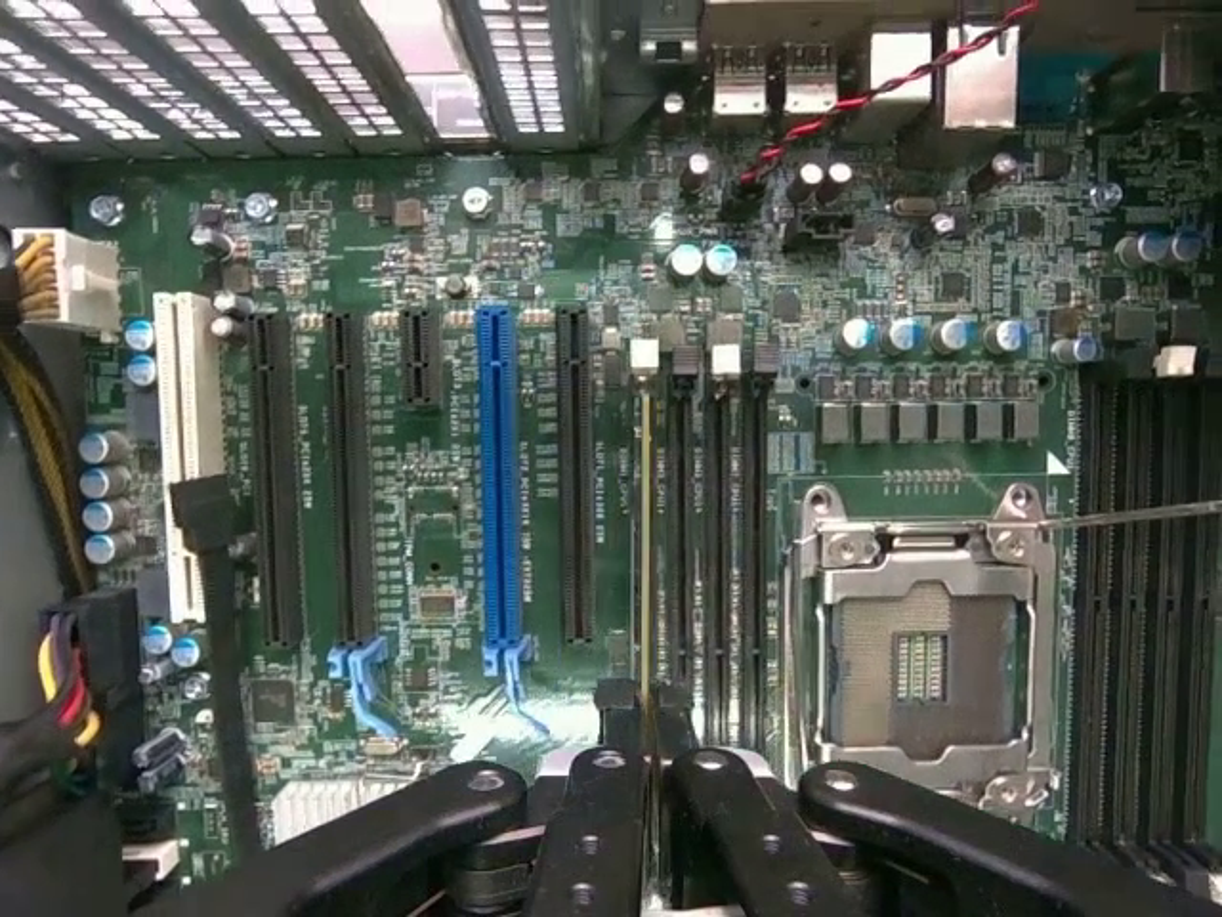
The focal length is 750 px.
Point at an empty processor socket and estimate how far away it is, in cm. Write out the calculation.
Position in the image: (927, 660)
Edge pixels: (793, 651), (1053, 651)
Span in the image = 1053 - 793 = 260 px
Real span ~ 7.4 cm
Depth = focal length * real span / span in the image = 750 * 7.4 / 260 = 21.3 cm
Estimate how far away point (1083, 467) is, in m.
0.21
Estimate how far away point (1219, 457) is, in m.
0.21
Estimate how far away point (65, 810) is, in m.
0.18
